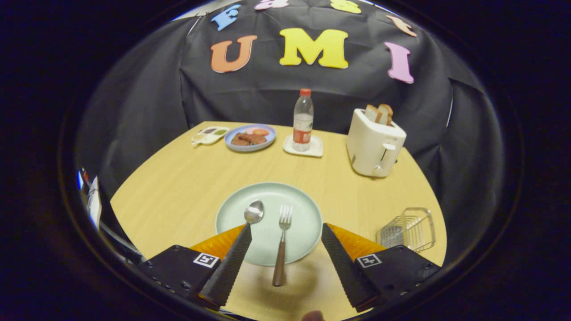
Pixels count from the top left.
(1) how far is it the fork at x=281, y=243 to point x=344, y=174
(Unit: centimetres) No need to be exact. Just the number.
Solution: 28
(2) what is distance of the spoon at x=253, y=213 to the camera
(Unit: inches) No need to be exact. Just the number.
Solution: 10
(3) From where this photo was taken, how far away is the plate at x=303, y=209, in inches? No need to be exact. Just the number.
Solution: 11
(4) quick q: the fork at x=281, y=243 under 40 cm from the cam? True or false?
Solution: True.
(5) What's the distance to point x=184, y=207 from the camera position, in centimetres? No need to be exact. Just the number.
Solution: 26
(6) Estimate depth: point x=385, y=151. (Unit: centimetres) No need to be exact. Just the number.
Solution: 31
